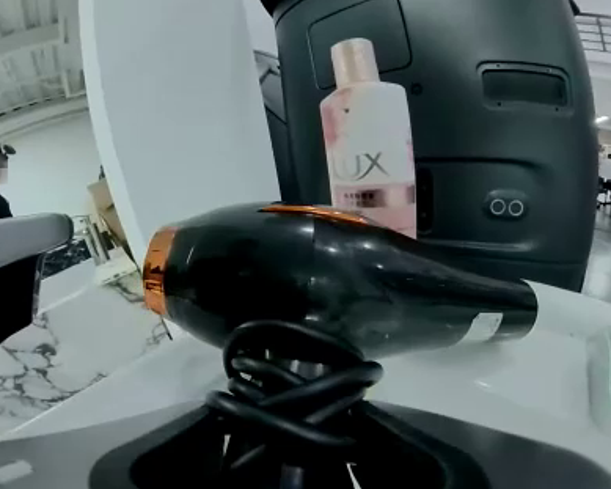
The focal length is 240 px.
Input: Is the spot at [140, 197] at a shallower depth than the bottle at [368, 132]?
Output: nope
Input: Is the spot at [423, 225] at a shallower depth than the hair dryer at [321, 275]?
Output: nope
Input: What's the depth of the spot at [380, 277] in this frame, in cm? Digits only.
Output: 9.3
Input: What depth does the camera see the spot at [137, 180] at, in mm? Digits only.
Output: 251
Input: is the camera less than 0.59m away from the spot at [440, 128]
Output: yep
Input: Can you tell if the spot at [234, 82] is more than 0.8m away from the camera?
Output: nope
